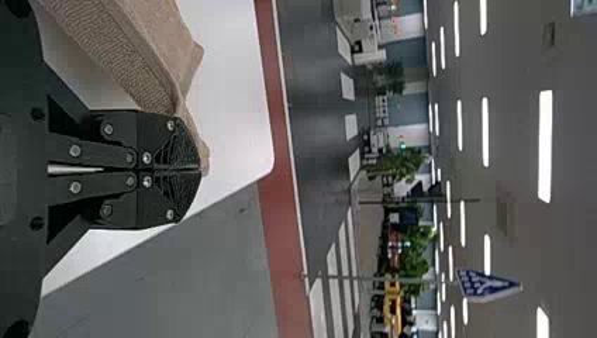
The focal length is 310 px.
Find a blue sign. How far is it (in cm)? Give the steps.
Location: (483, 288)
Opposite edges: (461, 286), (521, 286)
Span in the image = 521 - 461 = 60 px
Physical span ~ 48.9 cm
Distance from the camera = focal length * physical span / span in the image = 310 * 48.9 / 60 = 252.7 cm
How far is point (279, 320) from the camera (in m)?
2.909
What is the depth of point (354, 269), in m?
6.504
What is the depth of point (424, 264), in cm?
1060.8
